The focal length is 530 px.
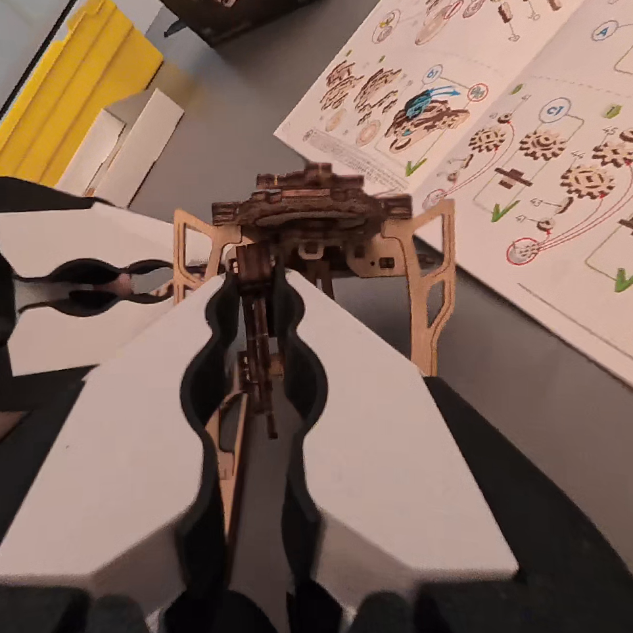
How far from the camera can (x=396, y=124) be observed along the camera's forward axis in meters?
0.247

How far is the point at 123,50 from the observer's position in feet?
2.001

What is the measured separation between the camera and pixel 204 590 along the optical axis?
190mm

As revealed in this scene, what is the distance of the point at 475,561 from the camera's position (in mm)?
68

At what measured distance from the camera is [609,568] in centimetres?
6.9

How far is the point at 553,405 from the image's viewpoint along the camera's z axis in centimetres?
15.3

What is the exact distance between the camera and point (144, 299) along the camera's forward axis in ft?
0.603

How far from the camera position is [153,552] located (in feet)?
0.214
